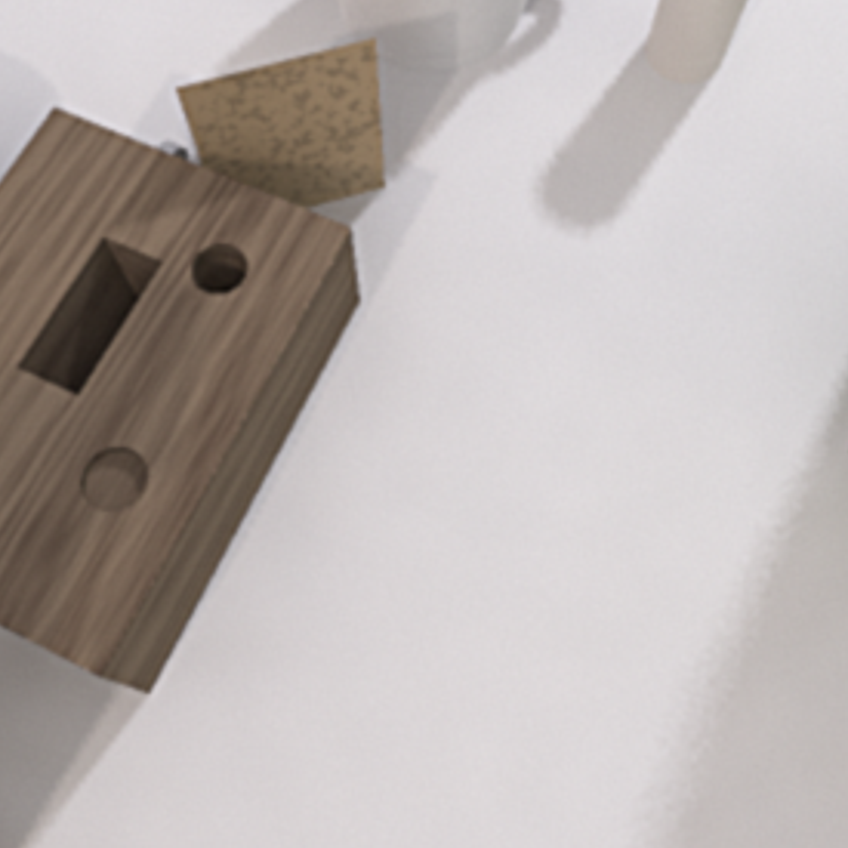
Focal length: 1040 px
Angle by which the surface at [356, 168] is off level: 90 deg
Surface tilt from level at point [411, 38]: 85 deg
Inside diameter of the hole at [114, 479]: 2.1 cm
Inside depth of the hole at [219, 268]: 3.3 cm
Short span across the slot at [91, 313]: 2.4 cm
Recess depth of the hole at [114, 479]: 0.5 cm
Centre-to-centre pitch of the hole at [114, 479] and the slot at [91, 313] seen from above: 5.8 cm
